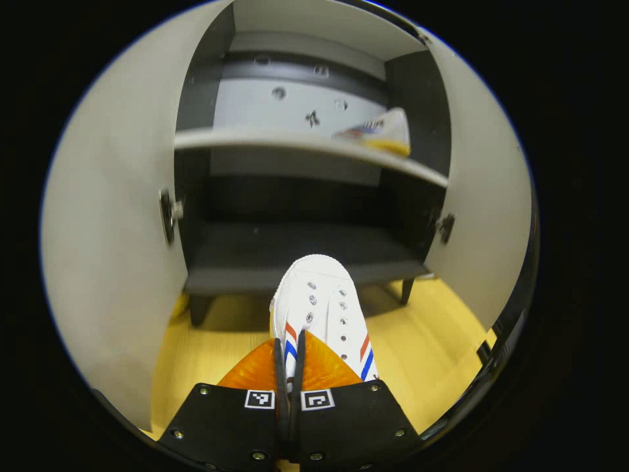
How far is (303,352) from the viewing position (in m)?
0.09

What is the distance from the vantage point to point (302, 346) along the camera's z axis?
3.83 inches

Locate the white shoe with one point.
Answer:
(322, 308)

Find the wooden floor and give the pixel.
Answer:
[426, 354]

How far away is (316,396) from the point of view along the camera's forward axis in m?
0.05

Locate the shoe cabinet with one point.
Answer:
[289, 241]

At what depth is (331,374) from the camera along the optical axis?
76 millimetres

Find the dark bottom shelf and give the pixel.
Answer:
(263,249)

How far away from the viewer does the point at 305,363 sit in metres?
0.09
